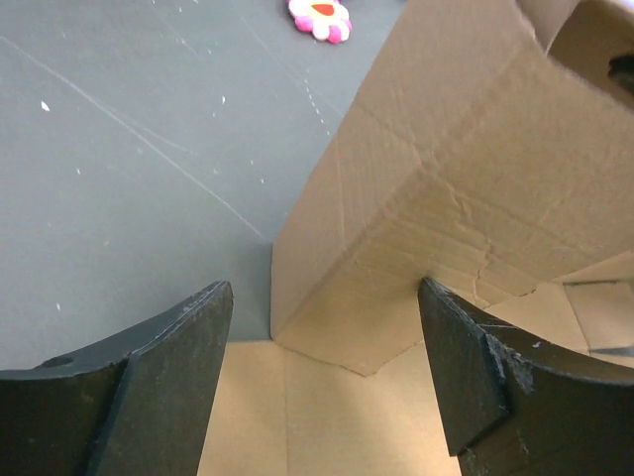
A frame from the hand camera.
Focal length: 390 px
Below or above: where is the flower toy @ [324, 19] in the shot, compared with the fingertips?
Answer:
above
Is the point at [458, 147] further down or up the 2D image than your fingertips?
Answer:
up
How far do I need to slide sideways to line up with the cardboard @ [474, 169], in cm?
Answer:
3.8 cm to the right
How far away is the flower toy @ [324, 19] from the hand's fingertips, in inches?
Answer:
13.0 in
